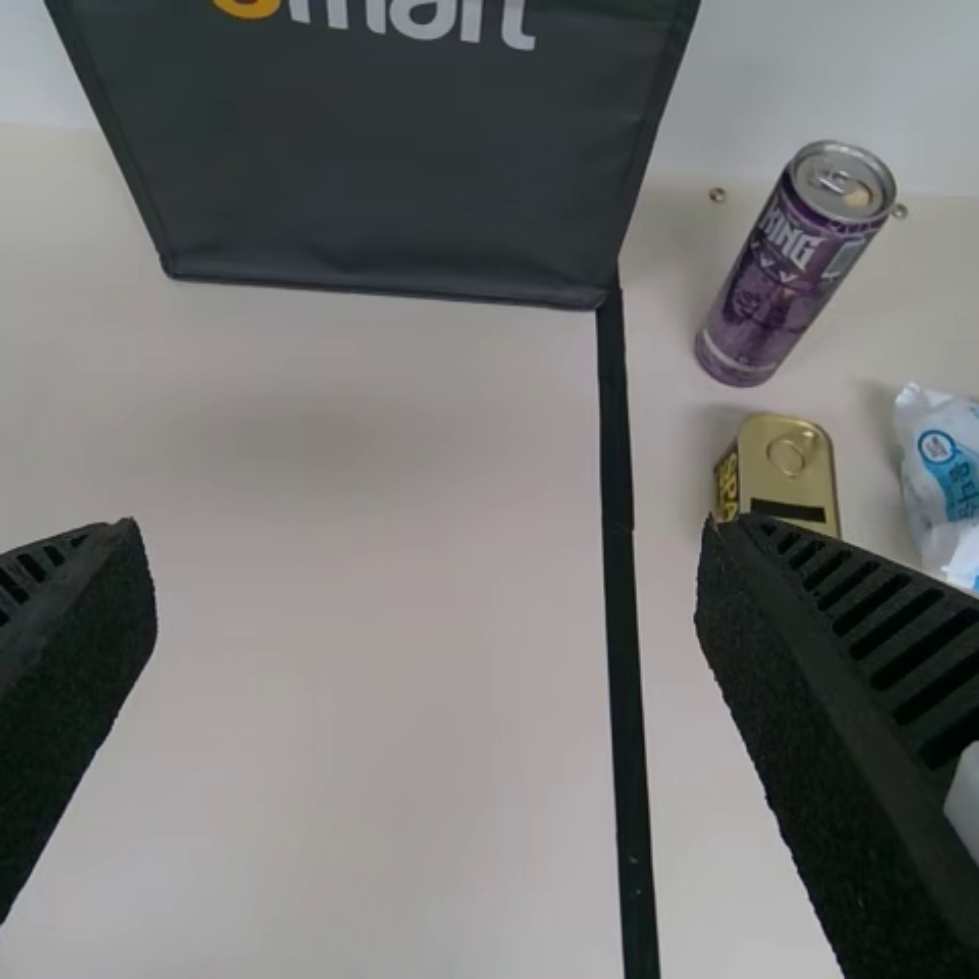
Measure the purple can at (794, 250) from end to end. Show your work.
Physical size ≈ 15.6 cm
Edge pixels: (708, 372), (866, 152)
Size in pixels = sqrt((866 - 708)^2 + (372 - 152)^2) = 271 px
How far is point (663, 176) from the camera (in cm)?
60.1
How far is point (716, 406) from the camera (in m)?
0.516
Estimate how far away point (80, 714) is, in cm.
9.2
